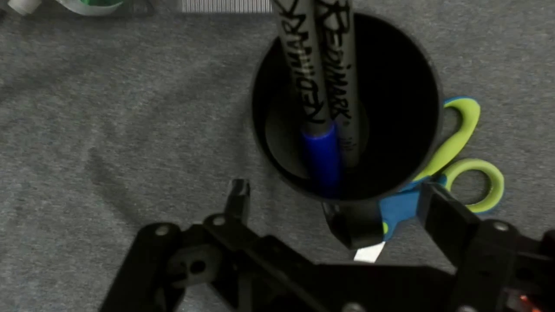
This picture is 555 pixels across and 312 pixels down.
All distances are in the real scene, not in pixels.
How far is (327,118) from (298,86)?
1.01 inches

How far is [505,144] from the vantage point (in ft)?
0.803

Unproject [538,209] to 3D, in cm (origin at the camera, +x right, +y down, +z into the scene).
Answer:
(20.1, 4.0, 24.4)

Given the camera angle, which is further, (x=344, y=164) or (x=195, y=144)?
(x=195, y=144)

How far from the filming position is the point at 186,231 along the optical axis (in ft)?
0.382

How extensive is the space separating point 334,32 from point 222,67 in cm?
12.6

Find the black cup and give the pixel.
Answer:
(399, 99)

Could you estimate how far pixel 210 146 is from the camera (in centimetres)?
23.4

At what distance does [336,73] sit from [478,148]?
0.164 m

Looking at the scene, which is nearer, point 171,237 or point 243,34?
point 171,237

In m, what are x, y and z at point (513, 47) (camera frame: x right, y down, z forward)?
(0.185, -0.086, 0.248)

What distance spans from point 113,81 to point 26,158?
0.082 metres

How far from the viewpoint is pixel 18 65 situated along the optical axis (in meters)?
0.228

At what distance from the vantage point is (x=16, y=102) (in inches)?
8.94

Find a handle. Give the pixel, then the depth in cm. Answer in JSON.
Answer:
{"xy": [357, 223], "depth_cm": 17.6}

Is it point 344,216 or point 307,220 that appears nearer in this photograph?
point 344,216

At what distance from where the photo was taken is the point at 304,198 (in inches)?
9.27

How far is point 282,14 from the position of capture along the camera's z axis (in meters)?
0.117

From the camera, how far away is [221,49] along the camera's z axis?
9.31 inches
